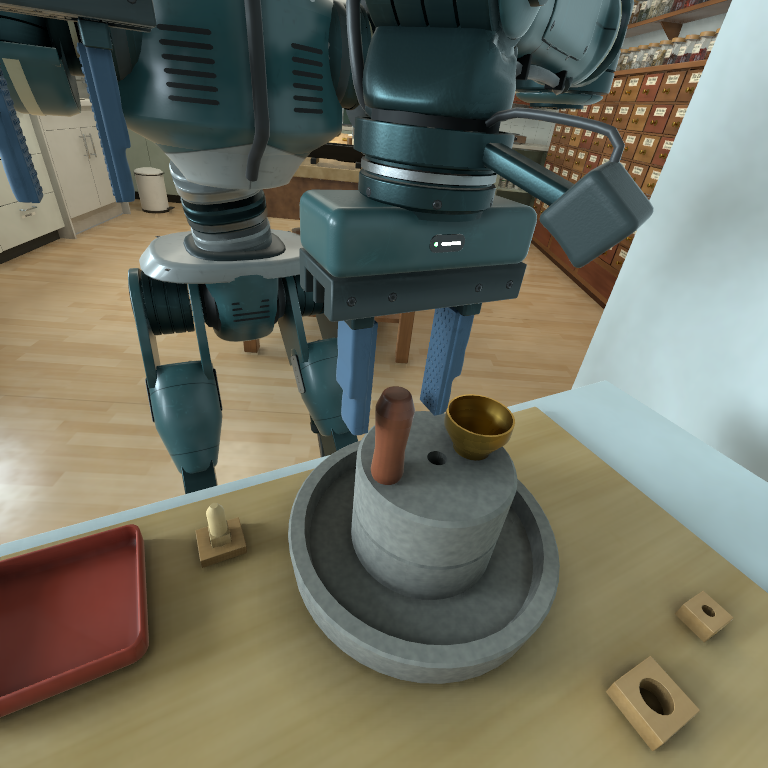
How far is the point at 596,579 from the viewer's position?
1.251 ft

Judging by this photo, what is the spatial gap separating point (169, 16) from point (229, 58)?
0.06 meters

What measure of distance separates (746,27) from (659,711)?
1.24m

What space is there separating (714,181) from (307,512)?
110.5cm

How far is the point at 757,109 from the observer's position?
820mm

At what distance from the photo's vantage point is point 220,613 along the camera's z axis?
327mm

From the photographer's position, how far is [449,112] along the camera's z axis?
0.15 metres

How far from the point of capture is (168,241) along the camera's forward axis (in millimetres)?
718

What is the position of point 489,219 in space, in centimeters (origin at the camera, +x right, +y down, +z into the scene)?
(4.9, -7.7, 19.5)

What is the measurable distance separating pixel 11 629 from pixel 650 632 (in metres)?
0.49

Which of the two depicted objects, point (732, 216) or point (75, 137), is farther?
point (75, 137)

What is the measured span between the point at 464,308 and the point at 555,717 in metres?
0.29

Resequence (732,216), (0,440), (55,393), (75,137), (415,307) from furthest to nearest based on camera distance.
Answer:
(75,137), (55,393), (0,440), (732,216), (415,307)

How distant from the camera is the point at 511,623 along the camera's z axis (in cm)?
29.6

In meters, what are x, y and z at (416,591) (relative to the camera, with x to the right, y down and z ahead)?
(0.025, 0.157, 0.317)

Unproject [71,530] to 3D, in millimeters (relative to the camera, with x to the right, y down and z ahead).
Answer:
(-289, 136, 387)

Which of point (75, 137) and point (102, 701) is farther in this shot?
point (75, 137)

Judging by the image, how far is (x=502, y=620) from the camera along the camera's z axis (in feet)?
1.03

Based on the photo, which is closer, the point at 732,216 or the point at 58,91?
the point at 58,91

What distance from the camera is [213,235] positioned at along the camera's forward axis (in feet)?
2.23

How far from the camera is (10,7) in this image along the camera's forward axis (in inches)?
7.75

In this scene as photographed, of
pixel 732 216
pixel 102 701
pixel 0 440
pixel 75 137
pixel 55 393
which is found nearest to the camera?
pixel 102 701

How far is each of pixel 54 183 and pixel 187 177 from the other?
350.2 centimetres
